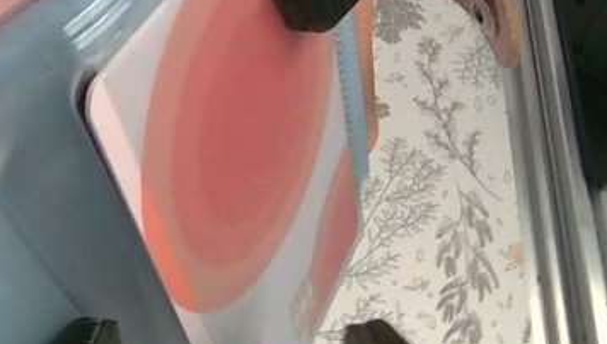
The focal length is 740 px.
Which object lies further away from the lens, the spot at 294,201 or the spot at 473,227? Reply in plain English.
Looking at the spot at 294,201 and the spot at 473,227, the one further back is the spot at 473,227.
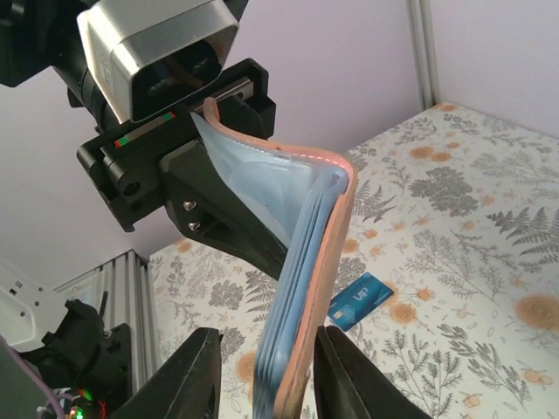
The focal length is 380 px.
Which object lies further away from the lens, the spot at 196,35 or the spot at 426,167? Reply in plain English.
Looking at the spot at 196,35 and the spot at 426,167, the one further back is the spot at 426,167.
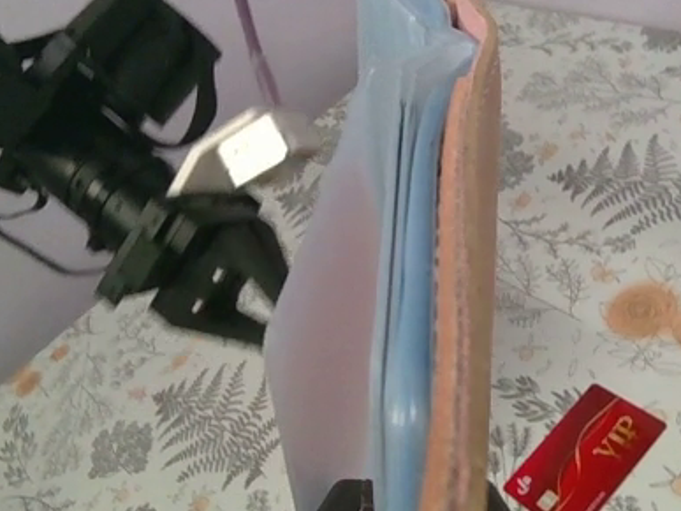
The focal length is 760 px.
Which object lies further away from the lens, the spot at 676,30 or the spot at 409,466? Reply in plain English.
Looking at the spot at 676,30 and the spot at 409,466, the one further back is the spot at 676,30.
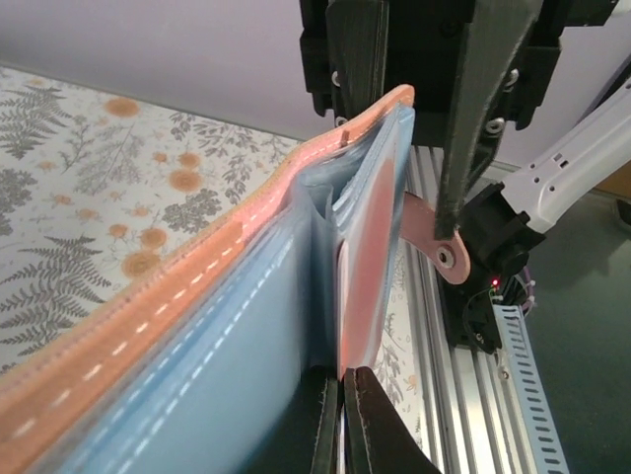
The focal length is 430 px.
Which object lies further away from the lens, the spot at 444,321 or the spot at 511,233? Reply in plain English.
Looking at the spot at 444,321 and the spot at 511,233, the one further back is the spot at 444,321.
